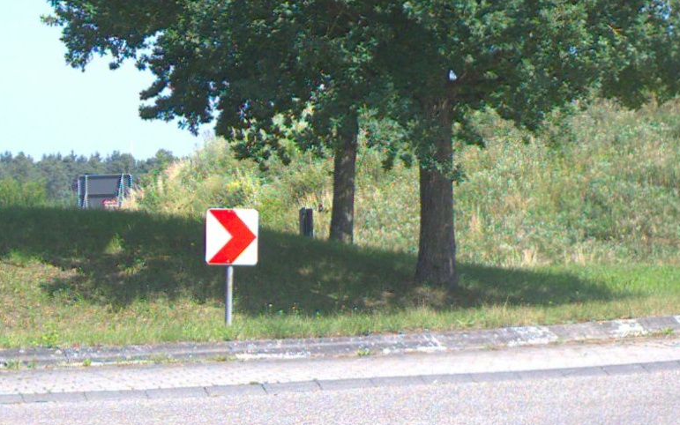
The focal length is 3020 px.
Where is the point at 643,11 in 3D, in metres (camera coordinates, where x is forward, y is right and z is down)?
(30.80, 3.07, -2.03)

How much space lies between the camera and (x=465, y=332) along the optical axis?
27.5 metres

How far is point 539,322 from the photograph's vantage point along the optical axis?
93.6 feet

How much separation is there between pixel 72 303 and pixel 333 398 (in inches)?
258

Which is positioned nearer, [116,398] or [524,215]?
[116,398]

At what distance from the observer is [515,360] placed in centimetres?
2624

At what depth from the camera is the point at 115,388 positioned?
23378mm

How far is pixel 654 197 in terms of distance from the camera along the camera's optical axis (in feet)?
206

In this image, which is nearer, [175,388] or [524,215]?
[175,388]

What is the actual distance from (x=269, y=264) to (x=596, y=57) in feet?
12.5

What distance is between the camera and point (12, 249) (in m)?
30.9

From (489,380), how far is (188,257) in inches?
286

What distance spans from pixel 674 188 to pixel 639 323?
33641 mm

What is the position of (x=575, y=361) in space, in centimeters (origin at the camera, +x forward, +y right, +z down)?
(2623, 203, 128)

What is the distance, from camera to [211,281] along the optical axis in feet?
100

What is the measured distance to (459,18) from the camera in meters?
29.4

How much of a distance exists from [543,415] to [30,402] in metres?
4.05

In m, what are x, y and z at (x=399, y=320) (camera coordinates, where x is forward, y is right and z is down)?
(27.61, 0.55, 0.98)

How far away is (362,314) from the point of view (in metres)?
30.2

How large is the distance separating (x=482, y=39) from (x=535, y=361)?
11.9ft
